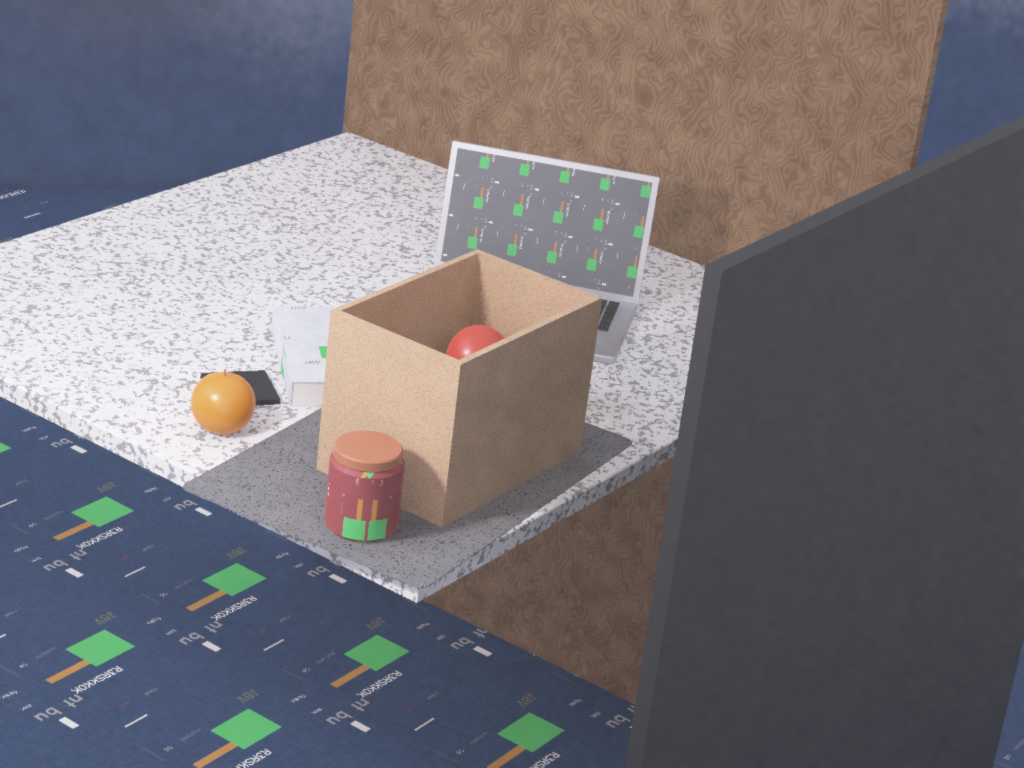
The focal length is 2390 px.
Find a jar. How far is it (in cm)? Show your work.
Pixel: (364, 486)
Edge pixels: (359, 541), (369, 431)
Apparent span = √((369 − 359)² + (541 − 431)²) = 110 px
Physical span ≈ 13.3 cm
Distance from the camera = focal length × physical span / apparent span = 2390 × 13.3 / 110 = 289.0 cm
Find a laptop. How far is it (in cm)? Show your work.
Pixel: (554, 225)
Edge pixels: (439, 236), (643, 272)
Apparent span = √((643 − 439)² + (272 − 236)²) = 207 px
Physical span ≈ 31.2 cm
Distance from the camera = focal length × physical span / apparent span = 2390 × 31.2 / 207 = 360.2 cm
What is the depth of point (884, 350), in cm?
280.4
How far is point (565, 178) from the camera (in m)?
3.55
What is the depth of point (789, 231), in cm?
251.4
